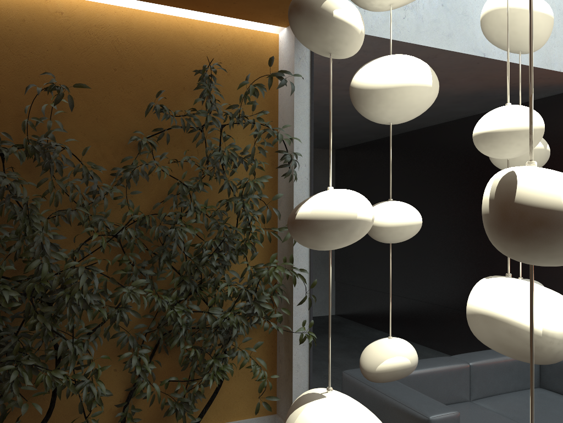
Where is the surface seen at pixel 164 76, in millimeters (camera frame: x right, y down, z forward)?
(-731, -841, 3038)

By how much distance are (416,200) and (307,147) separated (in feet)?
13.4

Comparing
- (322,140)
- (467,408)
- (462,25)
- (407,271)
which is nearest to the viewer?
(467,408)

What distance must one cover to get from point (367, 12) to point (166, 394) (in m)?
2.78

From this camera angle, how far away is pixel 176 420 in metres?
3.04

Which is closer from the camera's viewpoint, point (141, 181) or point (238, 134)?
point (141, 181)

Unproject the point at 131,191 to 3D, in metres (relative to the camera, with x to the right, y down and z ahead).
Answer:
(-0.87, -0.11, 2.82)

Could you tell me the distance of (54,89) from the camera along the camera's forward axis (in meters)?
2.46

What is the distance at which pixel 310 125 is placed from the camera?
3.17 meters

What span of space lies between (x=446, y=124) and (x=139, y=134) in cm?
456

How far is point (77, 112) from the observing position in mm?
2831

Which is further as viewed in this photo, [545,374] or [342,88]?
[342,88]

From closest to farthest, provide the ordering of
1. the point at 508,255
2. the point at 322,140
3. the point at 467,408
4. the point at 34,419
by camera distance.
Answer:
the point at 508,255
the point at 34,419
the point at 467,408
the point at 322,140

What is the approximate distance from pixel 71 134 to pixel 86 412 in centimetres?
161

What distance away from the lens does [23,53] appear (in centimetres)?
272

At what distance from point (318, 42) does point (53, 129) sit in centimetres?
243

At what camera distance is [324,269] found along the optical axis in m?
8.80

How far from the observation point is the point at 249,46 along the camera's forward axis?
10.7ft

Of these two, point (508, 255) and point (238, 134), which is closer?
point (508, 255)

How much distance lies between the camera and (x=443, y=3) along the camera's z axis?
3649mm

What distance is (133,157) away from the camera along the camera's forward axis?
2.96 meters

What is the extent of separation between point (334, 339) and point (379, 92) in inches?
266

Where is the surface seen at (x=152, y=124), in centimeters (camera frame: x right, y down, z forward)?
(-80, -53, 300)
